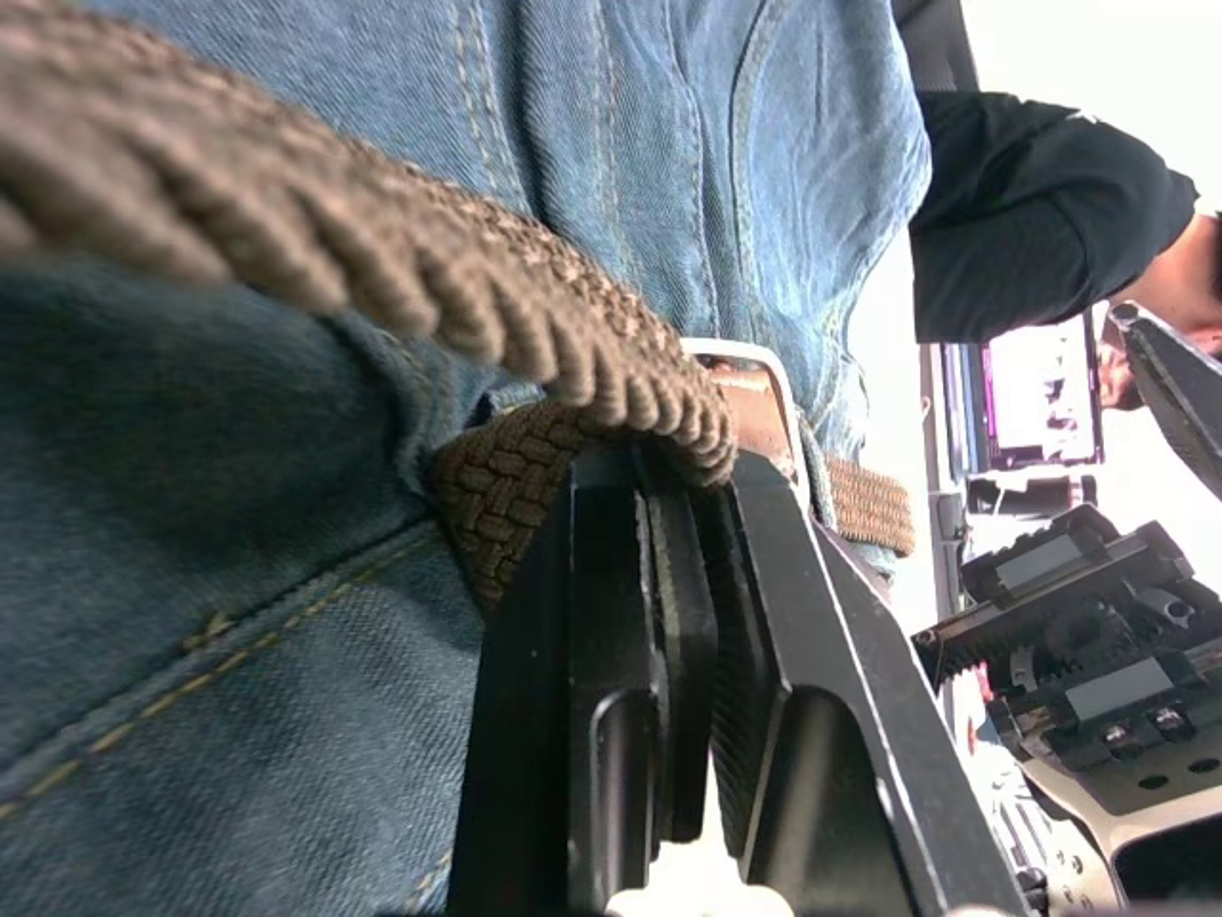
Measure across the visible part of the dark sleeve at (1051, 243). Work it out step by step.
Actual span ≈ 24.0 cm
Opposite edges: (1048, 322), (1058, 108)
Span in pixels = √((1058 − 1048)² + (322 − 108)²) = 214 px
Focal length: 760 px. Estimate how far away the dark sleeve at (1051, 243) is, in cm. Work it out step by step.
Depth = focal length × actual span ÷ span in pixels = 760 × 24.0 ÷ 214 = 85.2 cm
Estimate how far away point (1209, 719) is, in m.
0.145
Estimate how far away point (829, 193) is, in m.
0.319
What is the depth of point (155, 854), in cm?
7.5
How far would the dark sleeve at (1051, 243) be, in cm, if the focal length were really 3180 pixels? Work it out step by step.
Depth = focal length × actual span ÷ span in pixels = 3180 × 24.0 ÷ 214 = 356.6 cm
